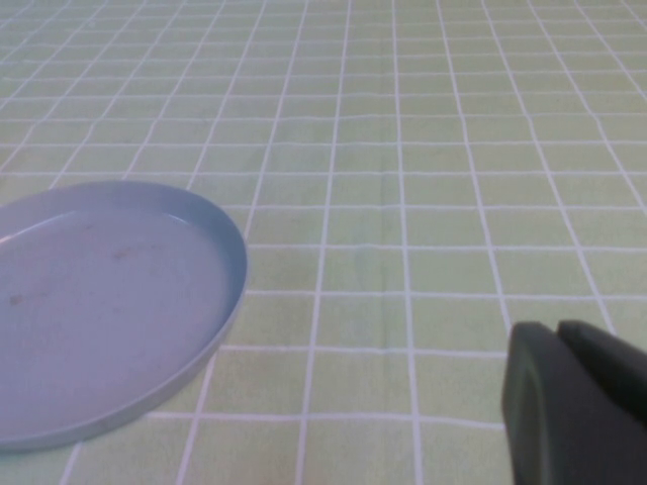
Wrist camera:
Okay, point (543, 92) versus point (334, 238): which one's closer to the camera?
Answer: point (334, 238)
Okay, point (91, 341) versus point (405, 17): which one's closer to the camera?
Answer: point (91, 341)
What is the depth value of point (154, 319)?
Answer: 0.332 m
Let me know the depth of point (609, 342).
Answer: 0.105 m
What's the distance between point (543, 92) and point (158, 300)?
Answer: 0.389 m
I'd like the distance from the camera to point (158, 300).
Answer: 0.343 m
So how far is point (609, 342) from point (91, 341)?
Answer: 0.277 m
